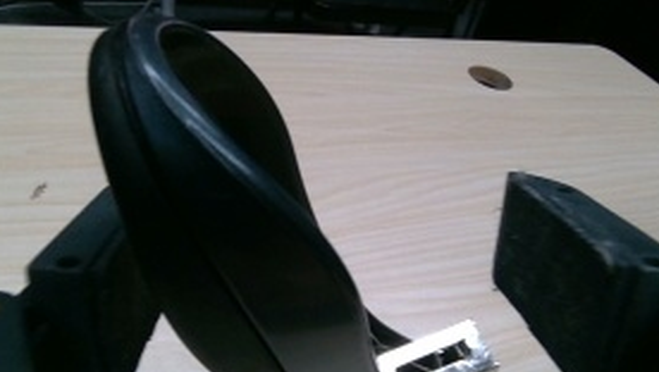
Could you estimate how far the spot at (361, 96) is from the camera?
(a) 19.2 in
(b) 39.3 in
(a)
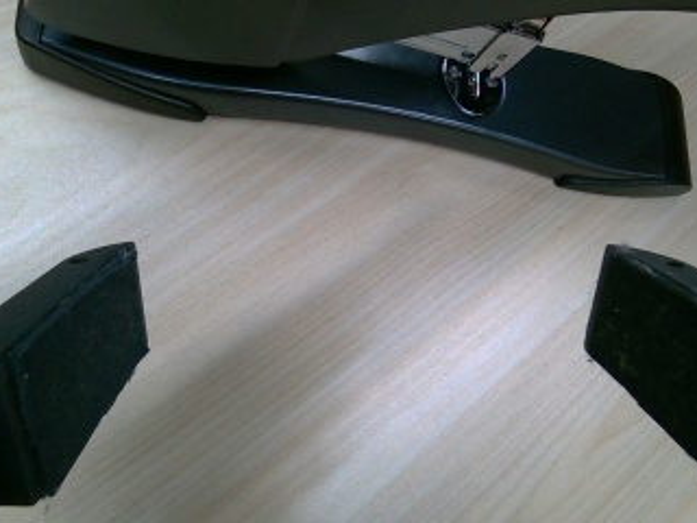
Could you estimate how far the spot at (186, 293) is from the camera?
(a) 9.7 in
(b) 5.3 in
(b)
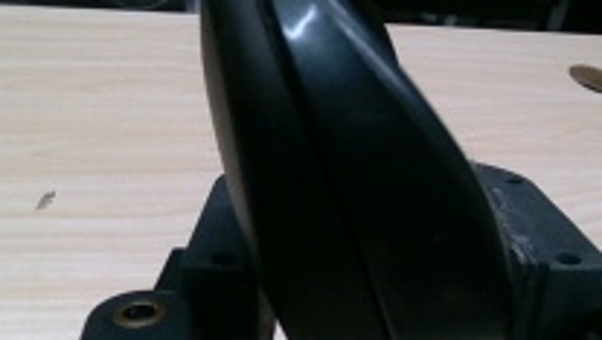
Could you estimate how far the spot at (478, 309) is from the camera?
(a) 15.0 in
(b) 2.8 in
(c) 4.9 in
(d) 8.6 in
(b)
